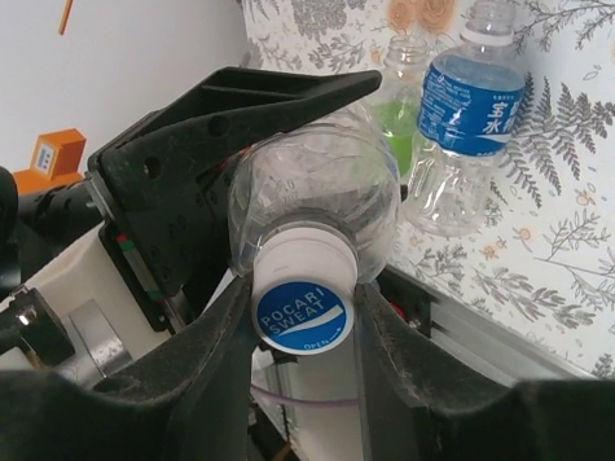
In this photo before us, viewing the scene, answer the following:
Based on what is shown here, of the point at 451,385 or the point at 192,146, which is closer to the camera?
the point at 451,385

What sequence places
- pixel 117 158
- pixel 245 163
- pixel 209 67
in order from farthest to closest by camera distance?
1. pixel 209 67
2. pixel 245 163
3. pixel 117 158

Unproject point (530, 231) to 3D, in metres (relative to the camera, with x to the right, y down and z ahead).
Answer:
(0.163, 0.000, 0.369)

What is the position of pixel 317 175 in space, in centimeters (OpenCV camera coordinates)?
(0.4, -1.9, 17.3)

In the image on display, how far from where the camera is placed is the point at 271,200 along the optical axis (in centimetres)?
17.1

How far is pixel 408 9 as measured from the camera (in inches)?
16.13

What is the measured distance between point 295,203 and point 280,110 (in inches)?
2.08

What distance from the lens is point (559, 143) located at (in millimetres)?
327

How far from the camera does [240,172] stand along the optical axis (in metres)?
0.20

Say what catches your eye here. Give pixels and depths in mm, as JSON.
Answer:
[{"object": "bottle cap", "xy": [303, 290], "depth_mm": 133}, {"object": "blue-label bottle", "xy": [471, 109], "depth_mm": 313}]

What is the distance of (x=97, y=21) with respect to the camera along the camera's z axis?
2.143 feet

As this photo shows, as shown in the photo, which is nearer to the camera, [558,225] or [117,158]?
[117,158]

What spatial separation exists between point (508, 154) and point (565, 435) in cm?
36.5

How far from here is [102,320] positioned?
0.506 feet

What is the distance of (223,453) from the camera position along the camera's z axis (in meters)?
0.08

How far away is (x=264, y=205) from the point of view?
172 mm

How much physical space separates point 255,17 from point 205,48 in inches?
4.54

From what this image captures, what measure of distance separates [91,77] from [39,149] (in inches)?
4.58
